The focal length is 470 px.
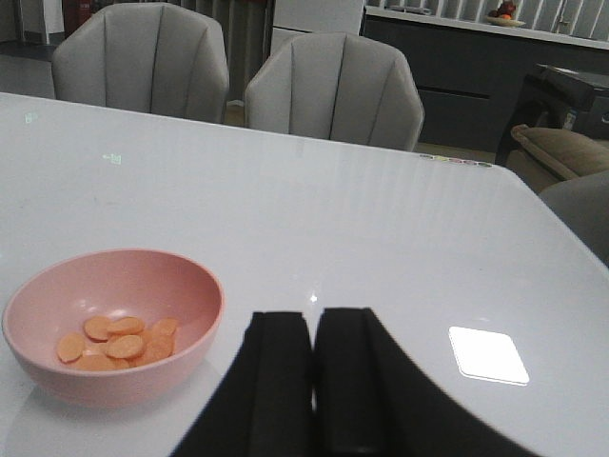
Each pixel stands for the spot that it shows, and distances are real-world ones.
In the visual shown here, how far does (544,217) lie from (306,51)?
2.721 ft

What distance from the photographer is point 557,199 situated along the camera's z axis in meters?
0.776

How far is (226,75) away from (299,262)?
913 millimetres

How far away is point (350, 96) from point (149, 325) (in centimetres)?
106.9

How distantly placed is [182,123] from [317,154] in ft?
0.892

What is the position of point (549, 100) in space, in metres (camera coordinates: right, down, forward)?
(0.982, -0.465, 1.876)

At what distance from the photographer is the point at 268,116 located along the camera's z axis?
1274 mm

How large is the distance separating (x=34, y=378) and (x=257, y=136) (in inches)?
25.86

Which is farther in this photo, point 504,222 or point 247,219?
point 504,222

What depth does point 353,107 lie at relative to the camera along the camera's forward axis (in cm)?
131.7

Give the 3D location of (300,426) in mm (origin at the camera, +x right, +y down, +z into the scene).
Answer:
(0, 36, 81)

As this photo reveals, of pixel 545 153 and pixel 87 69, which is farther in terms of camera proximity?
pixel 545 153

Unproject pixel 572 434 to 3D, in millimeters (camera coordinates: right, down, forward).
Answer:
(195, 156, 340)

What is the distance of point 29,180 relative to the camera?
0.592 meters

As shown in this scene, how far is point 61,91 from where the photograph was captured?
128.9 centimetres

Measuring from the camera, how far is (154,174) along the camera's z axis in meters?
0.660

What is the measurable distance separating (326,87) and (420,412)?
1313mm

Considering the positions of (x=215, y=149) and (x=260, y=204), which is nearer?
(x=260, y=204)

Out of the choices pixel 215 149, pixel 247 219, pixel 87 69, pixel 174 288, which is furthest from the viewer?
pixel 87 69

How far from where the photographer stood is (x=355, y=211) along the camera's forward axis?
2.086 feet

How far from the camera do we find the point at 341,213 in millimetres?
624

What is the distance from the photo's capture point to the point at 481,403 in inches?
14.01

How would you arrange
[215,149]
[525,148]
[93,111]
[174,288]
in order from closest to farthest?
[174,288]
[215,149]
[93,111]
[525,148]
